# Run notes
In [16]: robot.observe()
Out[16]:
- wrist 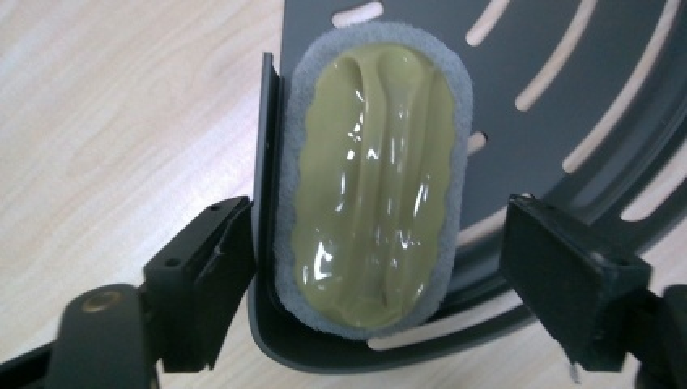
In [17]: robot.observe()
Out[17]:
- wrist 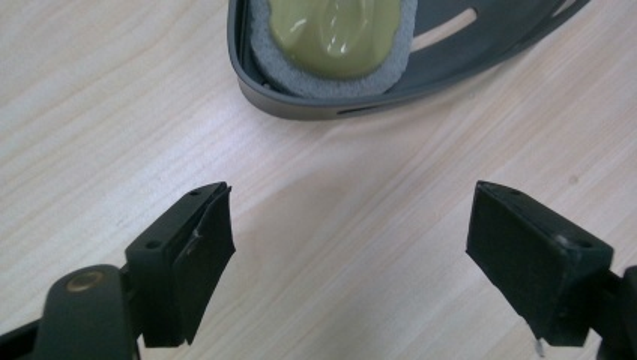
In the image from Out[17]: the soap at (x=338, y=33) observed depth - 0.136 metres
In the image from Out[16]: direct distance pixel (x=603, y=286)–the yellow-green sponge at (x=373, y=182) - 0.079 metres
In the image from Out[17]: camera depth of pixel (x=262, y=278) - 0.175 metres
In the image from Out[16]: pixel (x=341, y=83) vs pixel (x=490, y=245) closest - pixel (x=341, y=83)
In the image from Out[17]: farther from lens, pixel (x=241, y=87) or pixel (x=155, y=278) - pixel (x=241, y=87)
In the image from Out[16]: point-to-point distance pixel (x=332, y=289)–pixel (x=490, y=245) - 0.091 metres
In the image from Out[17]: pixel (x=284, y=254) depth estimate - 0.176 metres
